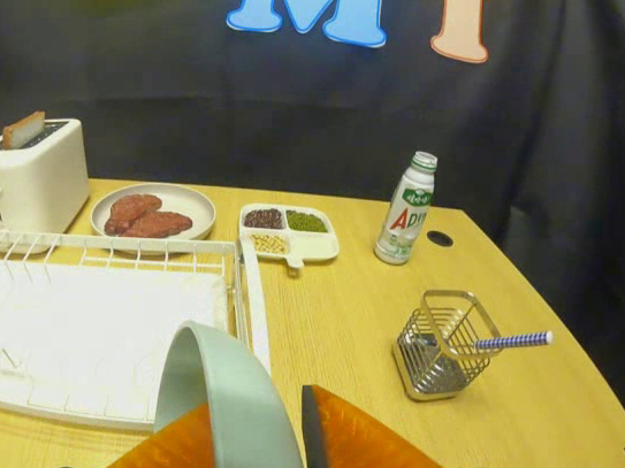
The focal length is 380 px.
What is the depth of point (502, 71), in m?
0.758
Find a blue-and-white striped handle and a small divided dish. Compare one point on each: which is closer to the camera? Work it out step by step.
Blue-and-white striped handle: pixel (512, 340), depth ≈ 29.0 cm
Small divided dish: pixel (289, 231), depth ≈ 60.3 cm
Compare the depths: 29.0 < 60.3
Closer to the camera: blue-and-white striped handle
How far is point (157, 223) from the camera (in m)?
0.562
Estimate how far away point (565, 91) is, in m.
0.702
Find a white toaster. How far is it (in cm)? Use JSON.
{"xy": [30, 176], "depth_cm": 39.5}
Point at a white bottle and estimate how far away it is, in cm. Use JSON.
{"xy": [408, 211], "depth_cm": 52.9}
